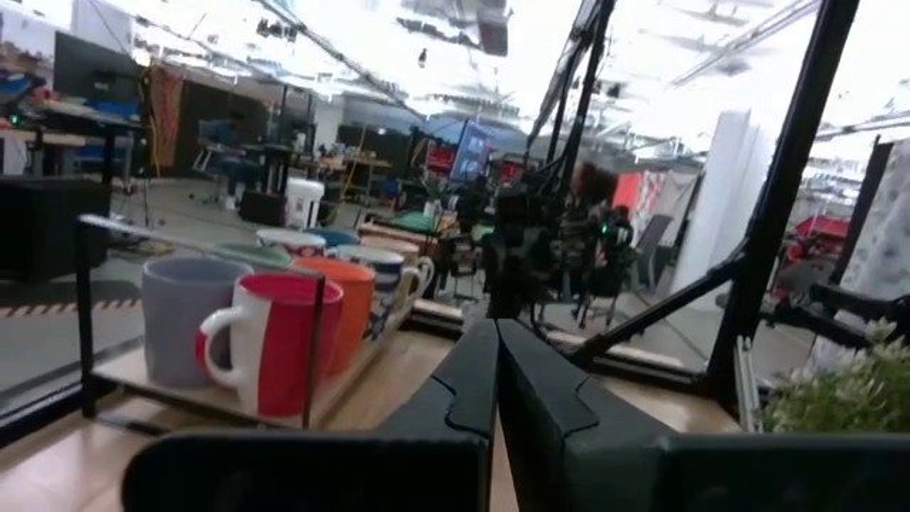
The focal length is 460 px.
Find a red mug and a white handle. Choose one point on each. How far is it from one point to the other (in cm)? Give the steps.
Red mug: at (266, 319), depth ≈ 35.3 cm
White handle: at (229, 377), depth ≈ 36.5 cm
Gap across the image ≈ 6.0 cm
Depth gap = 36.5 - 35.3 = 1.2 cm
Total distance = sqrt(gap across the image^2 + depth gap^2) = sqrt(6.0^2 + 1.2^2) = 6.1 cm
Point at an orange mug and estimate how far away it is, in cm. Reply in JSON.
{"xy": [356, 278], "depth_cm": 47.4}
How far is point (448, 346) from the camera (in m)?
0.739
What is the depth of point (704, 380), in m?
0.758
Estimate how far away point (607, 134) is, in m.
4.692
